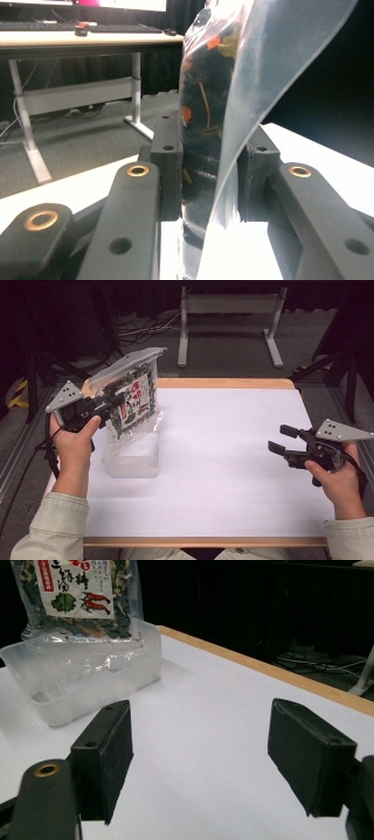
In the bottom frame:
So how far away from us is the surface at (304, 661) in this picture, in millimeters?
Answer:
1934 mm
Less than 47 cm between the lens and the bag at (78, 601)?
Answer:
yes
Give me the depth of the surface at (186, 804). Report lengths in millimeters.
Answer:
264 mm
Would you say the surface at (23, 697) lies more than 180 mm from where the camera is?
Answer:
yes
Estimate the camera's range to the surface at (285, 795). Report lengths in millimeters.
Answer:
271 mm
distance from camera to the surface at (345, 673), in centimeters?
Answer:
180.8 cm
